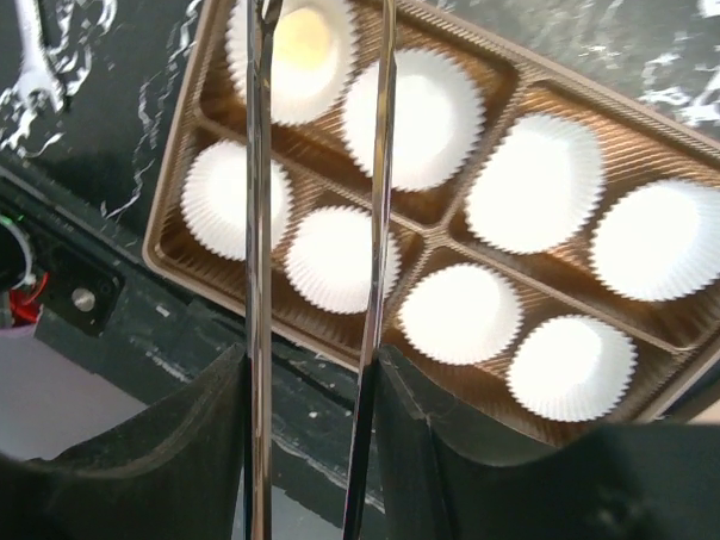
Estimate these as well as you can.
Where would you grab the brown eight-compartment box seen at (683,330), its right or left side, to pull it out toward the nearest side edge of the image? Answer: right
To come at the silver wrench seen at (37,86) from its side facing away from the gripper, should you approach it from its left or right, in the camera's view? Answer: left
If you had to point to where the silver wrench seen at (37,86) isn't, would you point left or right of centre? Answer: right
